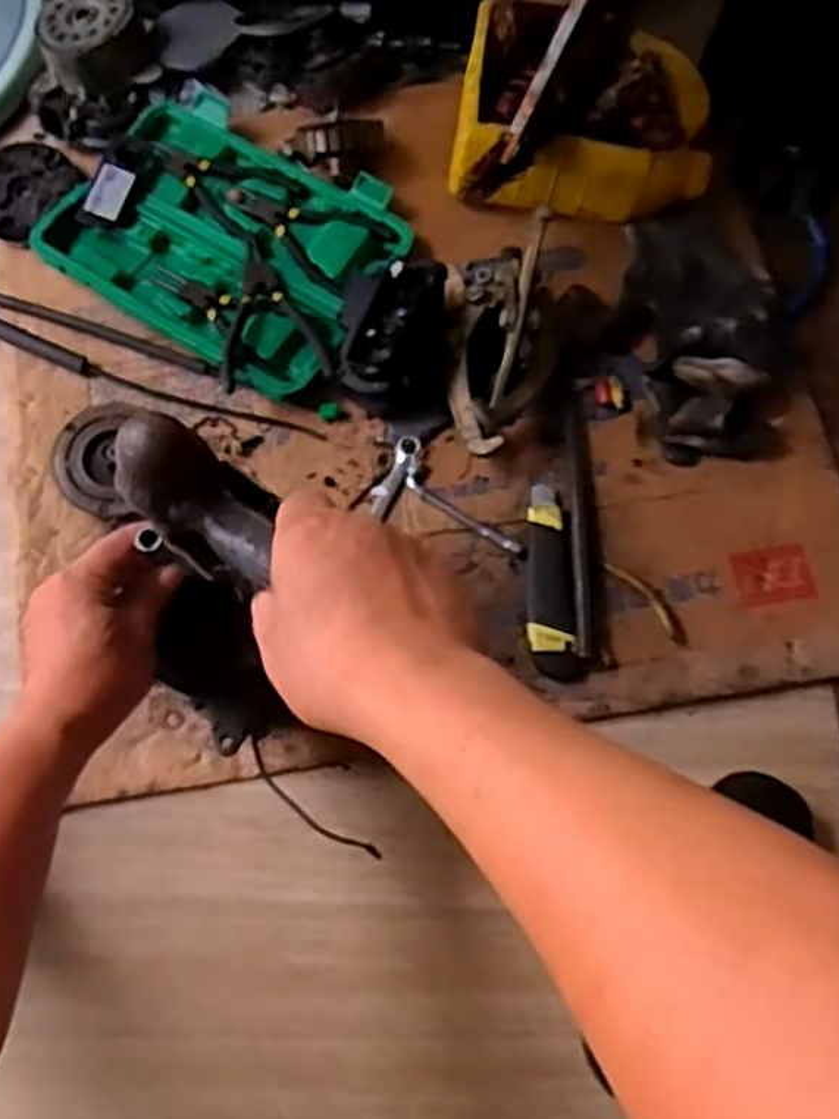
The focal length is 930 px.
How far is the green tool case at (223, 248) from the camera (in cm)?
83.2
